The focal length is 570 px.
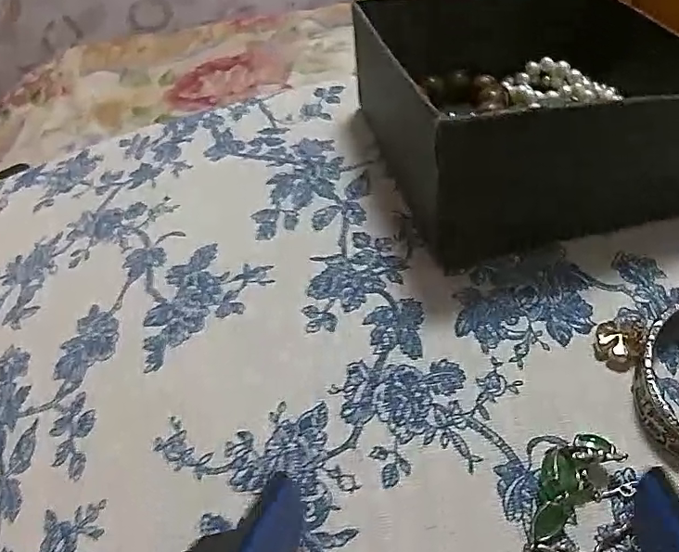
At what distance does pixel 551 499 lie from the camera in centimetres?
12.7

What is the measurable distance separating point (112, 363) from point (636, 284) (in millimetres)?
179

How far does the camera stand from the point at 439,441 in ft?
0.477

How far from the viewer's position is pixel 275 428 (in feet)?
0.511

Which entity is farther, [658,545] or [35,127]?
[35,127]

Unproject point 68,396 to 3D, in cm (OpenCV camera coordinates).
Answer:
(-9.3, 3.7, 17.4)

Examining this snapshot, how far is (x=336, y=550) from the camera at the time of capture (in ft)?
0.420

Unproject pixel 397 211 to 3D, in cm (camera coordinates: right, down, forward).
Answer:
(2.2, -2.4, 21.6)

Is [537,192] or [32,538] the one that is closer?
[32,538]

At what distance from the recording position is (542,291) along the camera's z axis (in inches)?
7.01

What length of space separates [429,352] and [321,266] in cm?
5.3

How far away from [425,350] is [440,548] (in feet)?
0.202

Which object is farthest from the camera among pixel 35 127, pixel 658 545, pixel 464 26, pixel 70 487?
pixel 35 127

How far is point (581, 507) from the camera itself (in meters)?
0.124

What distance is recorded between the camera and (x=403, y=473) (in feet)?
0.459

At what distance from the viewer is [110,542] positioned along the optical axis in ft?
0.447

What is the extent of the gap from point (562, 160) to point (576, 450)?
0.289 feet

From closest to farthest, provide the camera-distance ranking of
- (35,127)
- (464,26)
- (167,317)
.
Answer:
(167,317), (464,26), (35,127)

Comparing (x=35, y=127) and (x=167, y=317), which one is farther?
(x=35, y=127)

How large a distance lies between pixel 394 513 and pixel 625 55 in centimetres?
23.3

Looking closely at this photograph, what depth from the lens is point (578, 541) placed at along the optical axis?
0.119m

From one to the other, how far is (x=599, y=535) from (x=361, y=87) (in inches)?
8.34

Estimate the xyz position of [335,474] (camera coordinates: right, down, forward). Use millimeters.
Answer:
(-2, 51, 143)
